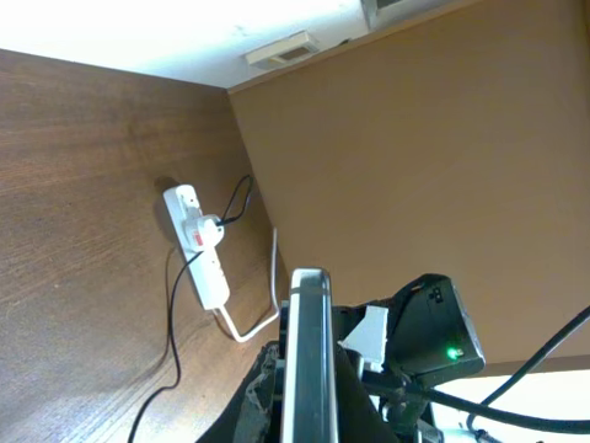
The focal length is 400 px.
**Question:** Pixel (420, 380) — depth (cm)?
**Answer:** Approx. 26.5 centimeters.

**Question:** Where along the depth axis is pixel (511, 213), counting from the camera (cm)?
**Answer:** Approx. 87.7 centimeters.

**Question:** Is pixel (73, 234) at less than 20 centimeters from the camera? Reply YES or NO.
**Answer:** NO.

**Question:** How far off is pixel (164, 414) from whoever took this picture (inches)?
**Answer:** Approx. 20.4 inches.

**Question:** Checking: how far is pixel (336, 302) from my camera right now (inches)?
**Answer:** Approx. 40.8 inches.

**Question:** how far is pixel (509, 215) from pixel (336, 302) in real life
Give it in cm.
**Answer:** Approx. 46.4 centimeters.

